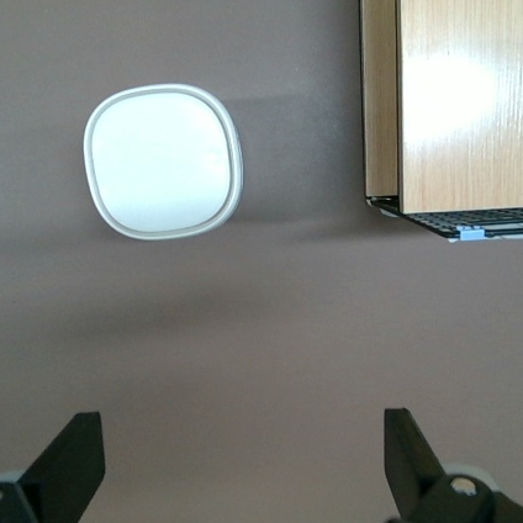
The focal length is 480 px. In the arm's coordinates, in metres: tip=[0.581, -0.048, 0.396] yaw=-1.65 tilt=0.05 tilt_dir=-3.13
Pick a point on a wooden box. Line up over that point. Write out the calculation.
Wooden box: pixel (482, 83)
Spot straight below the gripper: (269, 229)
Offset right in the picture ≈ 0.174 m
Offset up in the picture ≈ 0.136 m
Picture right, in the arm's axes = (cos(yaw), sin(yaw)) = (cos(-1.65), sin(-1.65)) = (-0.079, -0.997)
Picture up, in the arm's axes = (-sin(yaw), cos(yaw)) = (0.997, -0.079)
Move = offset right · picture right + offset up · picture up = 0.174 · (-0.079, -0.997) + 0.136 · (0.997, -0.079) = (0.122, -0.184) m
New position = tip + move = (0.581, -0.048) + (0.122, -0.184) = (0.703, -0.232) m
Length of the move = √(0.122² + (-0.184)²) = 0.221 m
Lined up before moving (within 0.02 m)? 0.221 ≥ 0.02, so no
